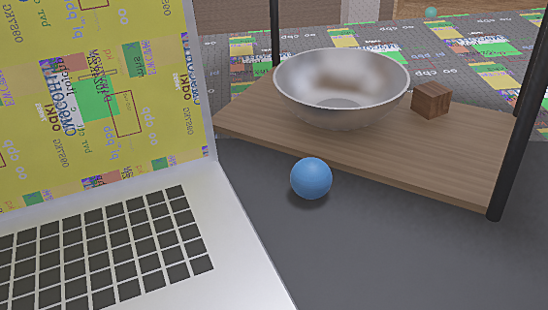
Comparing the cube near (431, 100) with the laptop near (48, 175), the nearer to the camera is the laptop.
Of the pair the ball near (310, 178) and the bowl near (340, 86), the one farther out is the bowl.
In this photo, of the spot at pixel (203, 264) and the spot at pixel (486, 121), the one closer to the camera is the spot at pixel (203, 264).
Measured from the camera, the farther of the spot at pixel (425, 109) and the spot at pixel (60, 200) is the spot at pixel (425, 109).
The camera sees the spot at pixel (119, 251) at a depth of 36.7 cm.
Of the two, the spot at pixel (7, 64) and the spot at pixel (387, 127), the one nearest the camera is the spot at pixel (7, 64).
